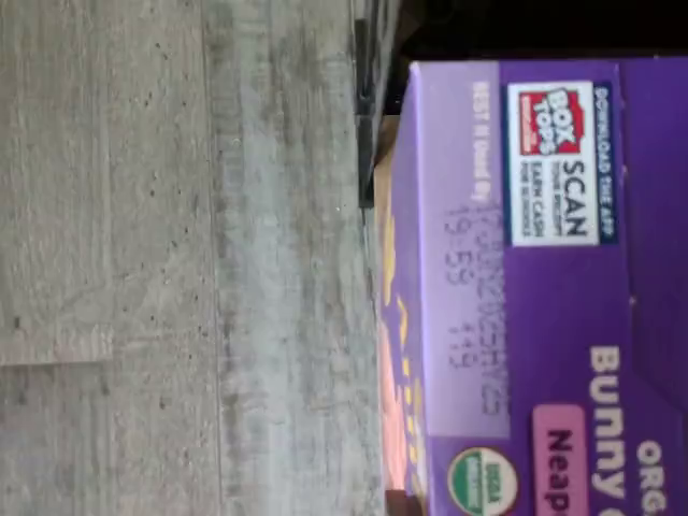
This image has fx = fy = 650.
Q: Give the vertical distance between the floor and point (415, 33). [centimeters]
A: Its height is 14.1 centimetres.
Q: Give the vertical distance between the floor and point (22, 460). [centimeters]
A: Its height is 0.0 centimetres.
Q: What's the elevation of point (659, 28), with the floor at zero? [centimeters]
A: Its height is 12.8 centimetres.
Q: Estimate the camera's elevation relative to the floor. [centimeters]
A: The camera is at 37.1 centimetres.
